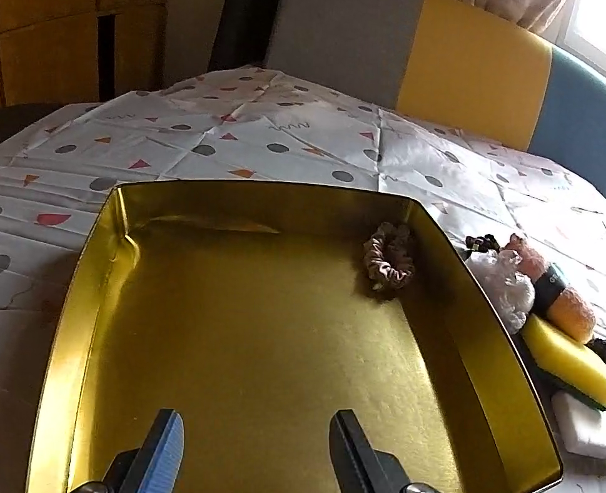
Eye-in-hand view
### The gold tray at pixel (264, 330) and pixel (416, 211): which is further from the camera?
pixel (416, 211)

### From the camera's point of view, is pixel (432, 352) more than 430 millimeters away?
no

### Quick one: depth of pixel (185, 220)?
approx. 331 millimeters

### What's the z-distance of the brown scrunchie at pixel (389, 259) from the camera?
approx. 340 millimeters

### How far back from the lens is pixel (560, 410)?
approx. 248 millimeters

### Checking: how far is the gold tray at pixel (264, 330) from pixel (102, 216)?
approx. 147 millimeters

